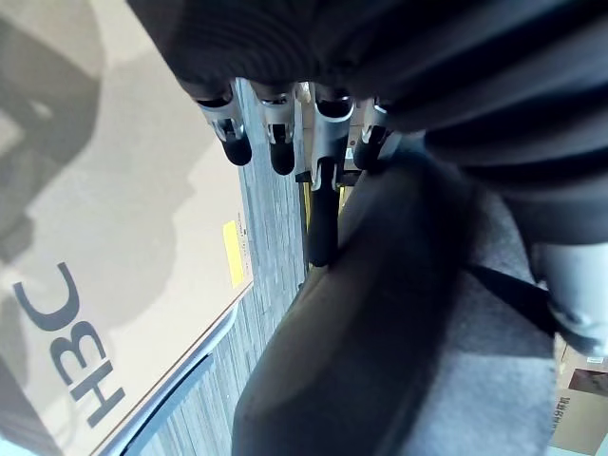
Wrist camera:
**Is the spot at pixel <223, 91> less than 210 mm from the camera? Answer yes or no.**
yes

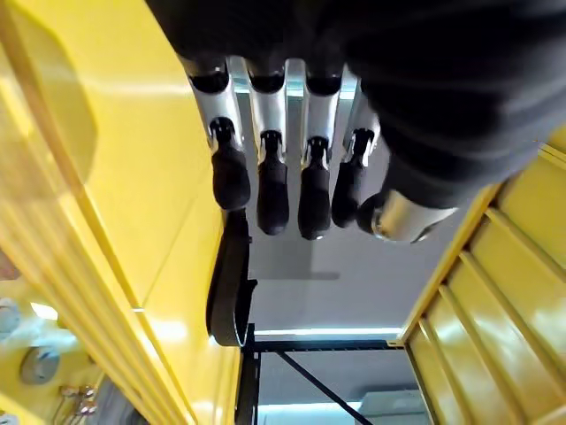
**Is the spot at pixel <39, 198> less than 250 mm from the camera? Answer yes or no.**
yes

